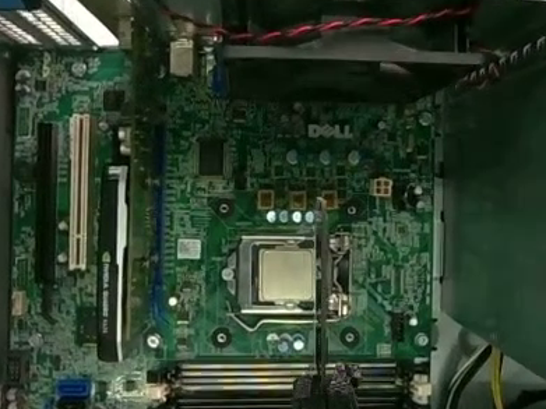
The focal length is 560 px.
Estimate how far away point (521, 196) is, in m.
0.24
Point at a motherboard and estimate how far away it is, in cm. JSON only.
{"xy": [173, 198], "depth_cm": 32.2}
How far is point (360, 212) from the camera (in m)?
0.33
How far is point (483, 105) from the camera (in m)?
0.28
